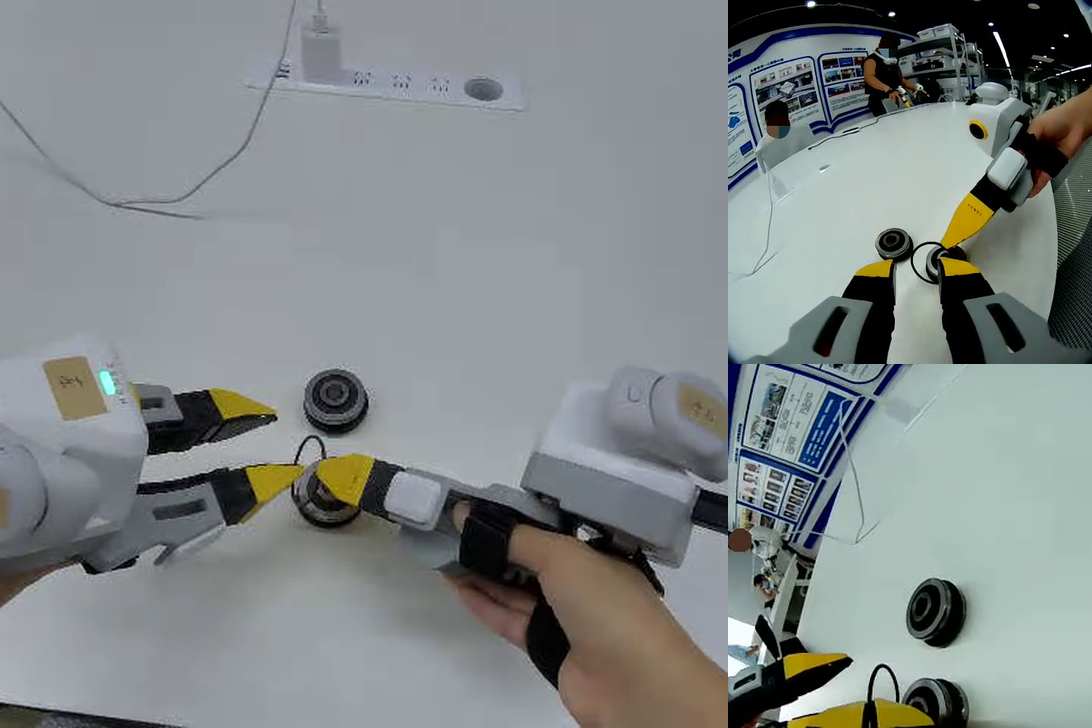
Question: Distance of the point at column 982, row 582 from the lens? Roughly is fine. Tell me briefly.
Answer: About 6 inches from the camera.

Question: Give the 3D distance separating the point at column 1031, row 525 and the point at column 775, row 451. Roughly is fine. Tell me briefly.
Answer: approx 116 inches

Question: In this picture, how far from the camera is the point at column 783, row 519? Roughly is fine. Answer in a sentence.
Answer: The point at column 783, row 519 sits about 135 inches away.

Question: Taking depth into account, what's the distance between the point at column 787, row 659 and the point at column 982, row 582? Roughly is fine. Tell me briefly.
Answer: Roughly 6 inches in a straight line.

